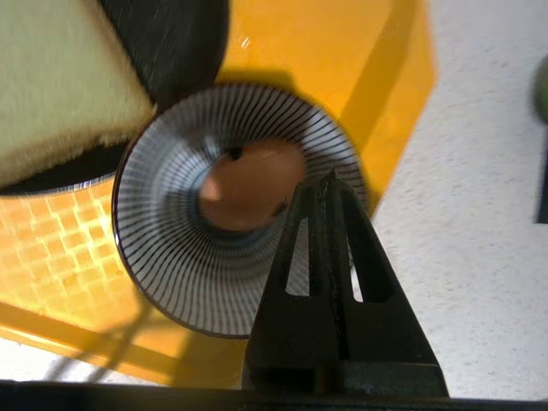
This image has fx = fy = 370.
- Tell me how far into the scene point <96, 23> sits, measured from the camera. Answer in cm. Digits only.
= 16.0
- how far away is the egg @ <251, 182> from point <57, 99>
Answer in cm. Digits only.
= 8.9
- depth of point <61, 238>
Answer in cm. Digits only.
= 19.2
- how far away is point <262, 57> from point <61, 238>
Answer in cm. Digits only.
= 14.3
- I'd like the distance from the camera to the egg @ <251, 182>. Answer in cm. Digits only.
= 17.5
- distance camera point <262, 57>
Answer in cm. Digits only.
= 20.8
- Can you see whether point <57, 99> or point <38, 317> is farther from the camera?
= point <38, 317>
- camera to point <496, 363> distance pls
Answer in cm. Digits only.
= 28.8
